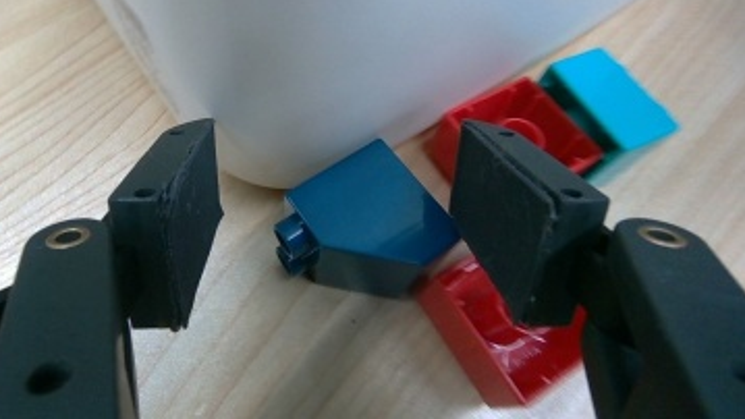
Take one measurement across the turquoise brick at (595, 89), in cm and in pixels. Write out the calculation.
Real span ~ 3.2 cm
Opposite edges: (565, 59), (649, 142)
Apparent span = sqrt((649 - 565)**2 + (142 - 59)**2) = 118 px
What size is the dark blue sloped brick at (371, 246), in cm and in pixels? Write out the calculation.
Real span ~ 3.9 cm
Opposite edges: (312, 179), (410, 290)
Apparent span = sqrt((410 - 312)**2 + (290 - 179)**2) = 148 px
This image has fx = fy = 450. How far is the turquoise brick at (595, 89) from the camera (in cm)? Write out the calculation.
Depth = focal length * real span / apparent span = 450 * 3.2 / 118 = 12.2 cm
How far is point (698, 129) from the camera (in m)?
0.155
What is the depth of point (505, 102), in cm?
13.7
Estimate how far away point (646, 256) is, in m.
0.064
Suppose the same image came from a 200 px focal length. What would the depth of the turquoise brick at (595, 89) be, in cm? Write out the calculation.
Depth = focal length * real span / apparent span = 200 * 3.2 / 118 = 5.4 cm
